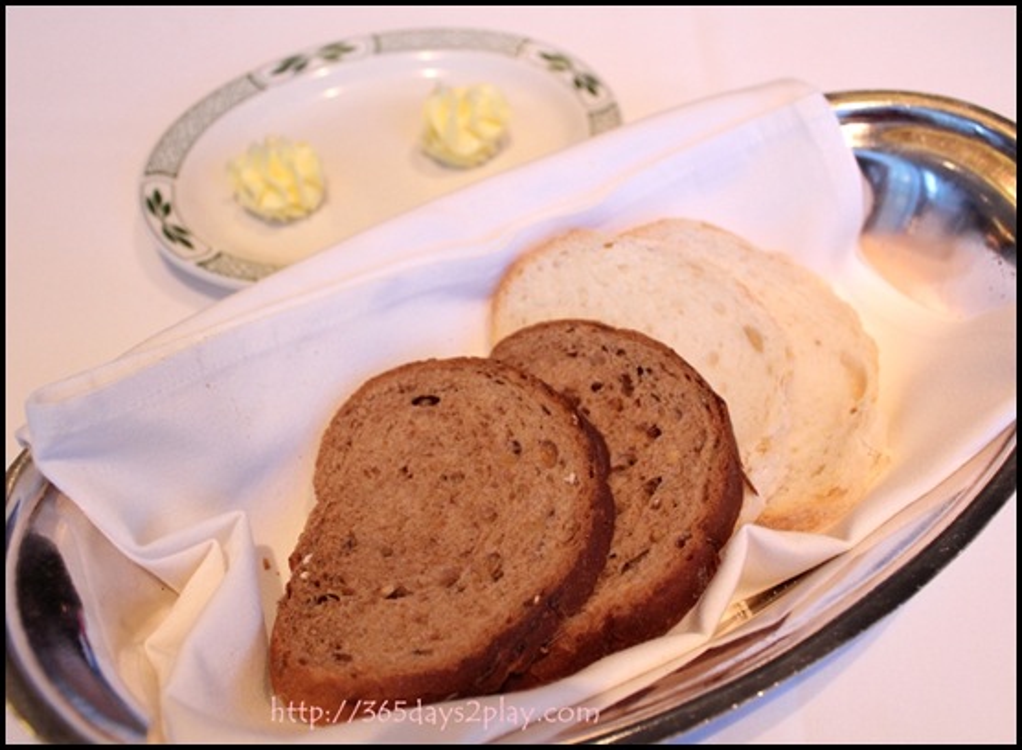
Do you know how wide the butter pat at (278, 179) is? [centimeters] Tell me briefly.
The width of the butter pat at (278, 179) is 3.6 centimeters.
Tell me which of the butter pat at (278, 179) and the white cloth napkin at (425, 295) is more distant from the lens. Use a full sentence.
Between the butter pat at (278, 179) and the white cloth napkin at (425, 295), the one lying at greater depth is the butter pat.
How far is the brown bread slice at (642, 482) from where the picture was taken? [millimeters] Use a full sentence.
The estimated depth of the brown bread slice at (642, 482) from the camera is 386 millimeters.
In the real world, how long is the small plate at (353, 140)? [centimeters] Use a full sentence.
Lengthwise, the small plate at (353, 140) comes in at around 18.4 centimeters.
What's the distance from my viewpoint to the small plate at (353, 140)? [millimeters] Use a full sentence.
The distance between the lens and the small plate at (353, 140) is 566 millimeters.
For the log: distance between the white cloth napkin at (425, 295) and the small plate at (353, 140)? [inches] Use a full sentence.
The distance separating the white cloth napkin at (425, 295) and the small plate at (353, 140) is roughly 6.4 inches.
